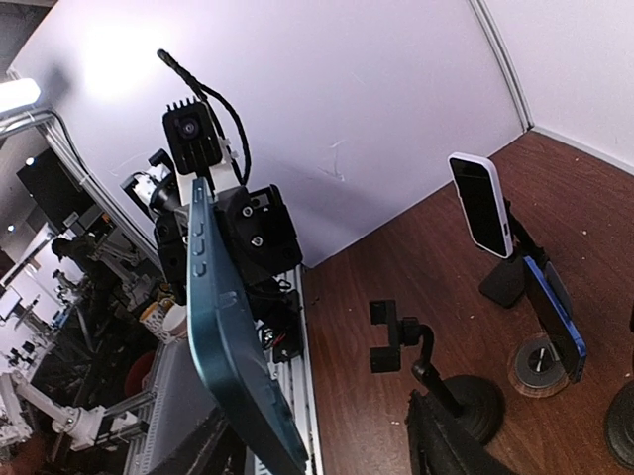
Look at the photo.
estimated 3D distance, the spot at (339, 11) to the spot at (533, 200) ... 55 cm
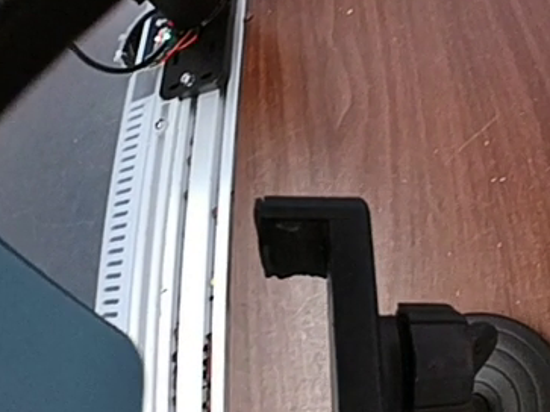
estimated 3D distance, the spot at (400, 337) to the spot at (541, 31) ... 33 cm
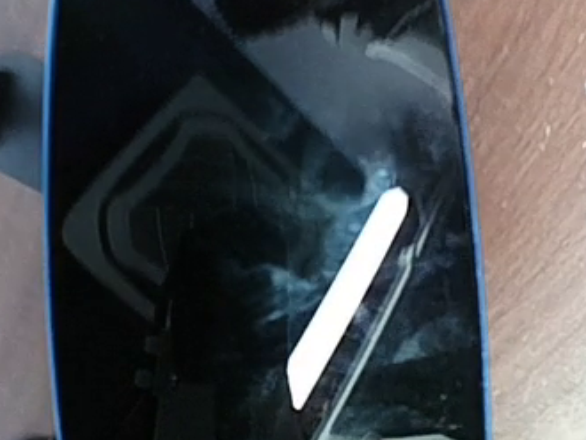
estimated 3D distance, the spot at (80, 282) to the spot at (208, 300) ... 2 cm
